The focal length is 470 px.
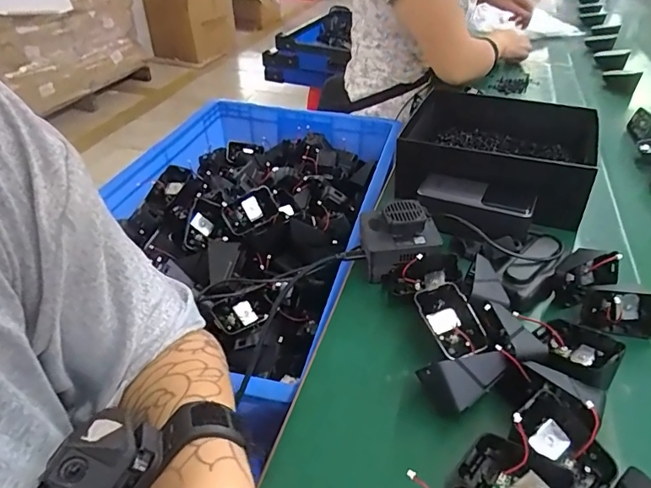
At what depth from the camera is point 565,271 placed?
44.9 centimetres

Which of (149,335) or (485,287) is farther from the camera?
(485,287)

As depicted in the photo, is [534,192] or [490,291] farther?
[534,192]

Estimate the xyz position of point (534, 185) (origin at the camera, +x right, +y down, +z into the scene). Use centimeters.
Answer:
(24.9, -7.0, 54.5)

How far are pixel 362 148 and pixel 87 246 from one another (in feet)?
2.461

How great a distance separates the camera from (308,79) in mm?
1510

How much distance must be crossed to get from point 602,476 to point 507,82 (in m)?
0.862

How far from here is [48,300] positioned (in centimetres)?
22.5

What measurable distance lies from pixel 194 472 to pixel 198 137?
840 mm

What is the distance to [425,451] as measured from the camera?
1.134 feet

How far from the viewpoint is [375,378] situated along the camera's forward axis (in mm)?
409

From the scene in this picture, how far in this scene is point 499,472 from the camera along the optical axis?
0.313 m

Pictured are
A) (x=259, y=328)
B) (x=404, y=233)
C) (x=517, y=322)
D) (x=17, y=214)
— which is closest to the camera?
(x=17, y=214)

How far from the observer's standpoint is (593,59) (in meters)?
1.179

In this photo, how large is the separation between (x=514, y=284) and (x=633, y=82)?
735 millimetres

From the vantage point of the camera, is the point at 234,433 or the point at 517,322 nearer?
the point at 234,433

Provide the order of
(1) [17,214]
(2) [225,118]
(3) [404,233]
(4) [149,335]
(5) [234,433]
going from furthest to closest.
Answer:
(2) [225,118], (3) [404,233], (4) [149,335], (5) [234,433], (1) [17,214]

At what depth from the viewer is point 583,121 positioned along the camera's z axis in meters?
0.645

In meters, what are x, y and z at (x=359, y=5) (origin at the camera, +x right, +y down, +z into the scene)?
(0.070, -0.483, 0.955)

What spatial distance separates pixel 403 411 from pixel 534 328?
0.139m

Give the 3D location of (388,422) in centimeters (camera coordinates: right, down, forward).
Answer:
(5.1, 14.3, 37.7)

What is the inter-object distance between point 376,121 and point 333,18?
117.8 cm

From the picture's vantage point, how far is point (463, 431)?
13.63 inches
